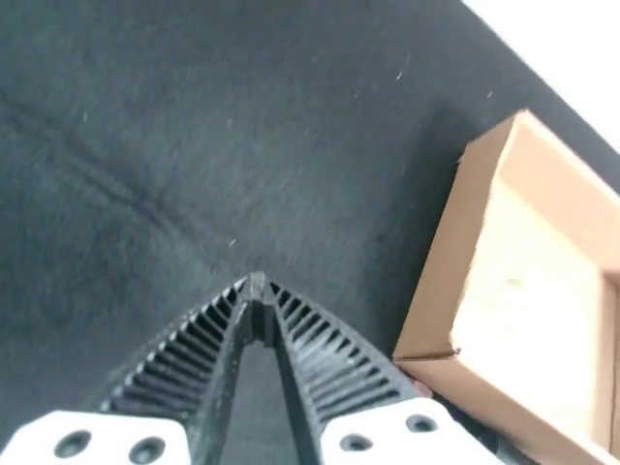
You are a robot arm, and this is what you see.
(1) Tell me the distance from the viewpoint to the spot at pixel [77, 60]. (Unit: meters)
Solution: 0.174 m
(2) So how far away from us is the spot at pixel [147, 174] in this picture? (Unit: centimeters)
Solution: 17.2 cm
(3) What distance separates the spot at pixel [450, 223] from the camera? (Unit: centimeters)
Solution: 22.7 cm
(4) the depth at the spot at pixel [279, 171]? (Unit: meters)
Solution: 0.201 m
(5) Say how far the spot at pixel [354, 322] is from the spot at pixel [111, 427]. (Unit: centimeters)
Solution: 13.0 cm
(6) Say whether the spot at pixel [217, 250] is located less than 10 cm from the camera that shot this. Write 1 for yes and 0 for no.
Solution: 0
